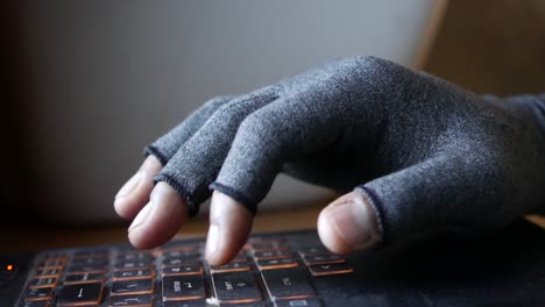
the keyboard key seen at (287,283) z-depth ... 29.7 cm
